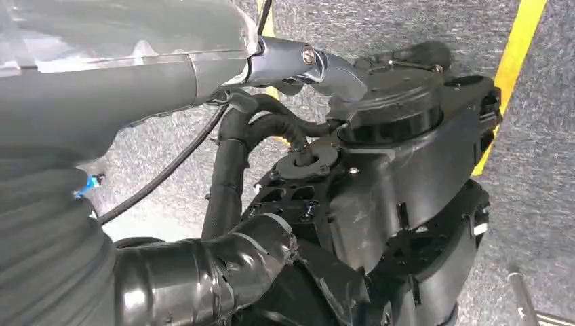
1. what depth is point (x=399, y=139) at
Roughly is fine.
21 cm.
